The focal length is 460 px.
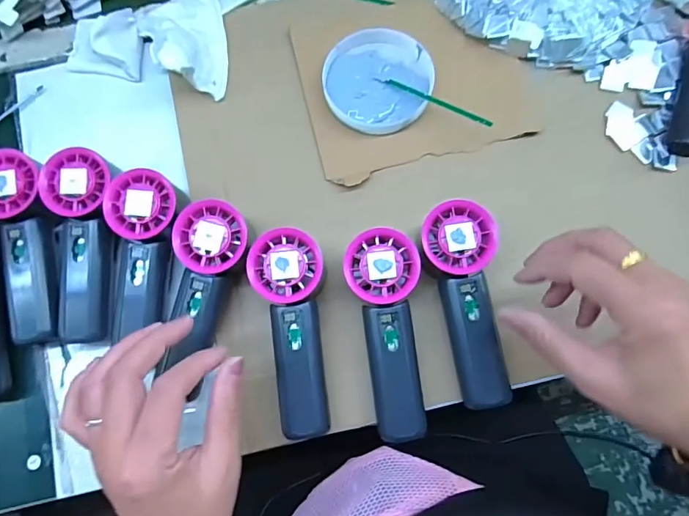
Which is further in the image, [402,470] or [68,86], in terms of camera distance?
[68,86]

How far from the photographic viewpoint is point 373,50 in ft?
1.47

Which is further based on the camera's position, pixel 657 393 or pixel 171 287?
pixel 171 287

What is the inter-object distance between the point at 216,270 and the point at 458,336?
0.632 feet

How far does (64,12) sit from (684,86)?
60.9 cm

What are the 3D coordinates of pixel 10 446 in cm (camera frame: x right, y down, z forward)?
(-27.1, 15.3, 37.2)

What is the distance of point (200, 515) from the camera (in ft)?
0.88

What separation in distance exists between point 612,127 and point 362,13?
0.26m

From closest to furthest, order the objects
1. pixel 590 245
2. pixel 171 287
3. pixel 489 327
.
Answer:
pixel 590 245
pixel 489 327
pixel 171 287

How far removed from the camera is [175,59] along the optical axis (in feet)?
1.26

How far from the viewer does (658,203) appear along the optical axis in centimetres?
41.5

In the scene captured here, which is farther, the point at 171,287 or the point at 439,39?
the point at 439,39

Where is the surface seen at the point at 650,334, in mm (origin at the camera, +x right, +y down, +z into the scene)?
(166, 42, 249)

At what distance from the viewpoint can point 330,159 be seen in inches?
16.51

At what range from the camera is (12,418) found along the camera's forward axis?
1.233ft

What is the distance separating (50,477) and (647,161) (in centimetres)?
57.1

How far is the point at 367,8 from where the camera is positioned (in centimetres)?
46.1

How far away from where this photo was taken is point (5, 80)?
45.5cm

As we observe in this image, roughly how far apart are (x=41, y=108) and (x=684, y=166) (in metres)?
0.60

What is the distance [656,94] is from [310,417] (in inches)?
16.59

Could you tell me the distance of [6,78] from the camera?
45.6 cm

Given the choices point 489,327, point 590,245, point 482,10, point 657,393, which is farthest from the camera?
point 482,10

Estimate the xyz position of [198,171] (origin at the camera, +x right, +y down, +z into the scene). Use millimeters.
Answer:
(-135, -80, 423)
